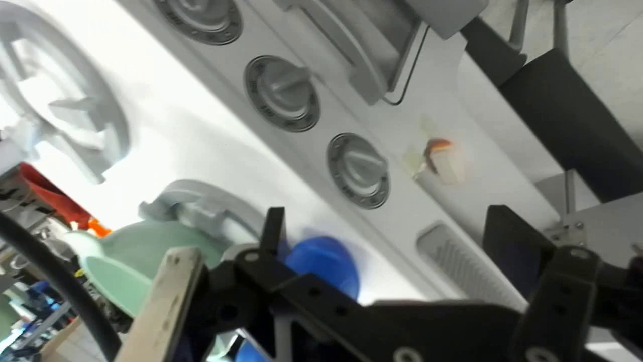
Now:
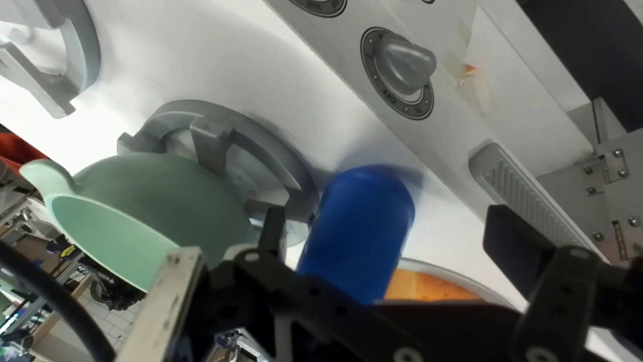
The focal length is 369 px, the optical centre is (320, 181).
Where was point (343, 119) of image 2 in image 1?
[308, 210]
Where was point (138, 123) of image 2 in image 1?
[155, 193]
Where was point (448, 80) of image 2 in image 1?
[406, 171]
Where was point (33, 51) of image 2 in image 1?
[79, 133]
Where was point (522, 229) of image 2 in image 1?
on the gripper
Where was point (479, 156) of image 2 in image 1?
[427, 236]
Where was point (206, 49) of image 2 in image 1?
[209, 151]
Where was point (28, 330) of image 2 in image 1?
[37, 347]
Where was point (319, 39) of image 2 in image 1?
[291, 153]
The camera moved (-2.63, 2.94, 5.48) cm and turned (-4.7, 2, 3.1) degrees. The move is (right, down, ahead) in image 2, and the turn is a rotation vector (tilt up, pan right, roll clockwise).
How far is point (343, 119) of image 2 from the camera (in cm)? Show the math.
Match in image 1: (308, 210)
Lens distortion: small
Without the rotation = (308, 210) rotated by (4.7, -2, -3.1) degrees = (296, 181)
Parallax in y = 181 - 119 = 62 px
Pixels from centre = 181 - 181 = 0 px
Depth = (focal length × move down - pixels from centre × move ahead) / parallax = (369 × 2.94 - 0 × 5.48) / 62 = (1084.86 - 0) / 62 = 1084.86 / 62 = 17.5 cm
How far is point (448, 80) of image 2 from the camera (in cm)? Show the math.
Match in image 1: (406, 171)
Lens distortion: small
Without the rotation = (406, 171) rotated by (4.7, -2, -3.1) degrees = (392, 136)
Parallax in x = 392 - 448 = -56 px
Pixels from centre = 392 - 320 = 72 px
Depth = (focal length × move right - pixels from centre × move ahead) / parallax = (369 × (-2.63) - 72 × 5.48) / (-56) = (-970.47 - 394.56) / (-56) = -1365.03 / (-56) = 24.4 cm
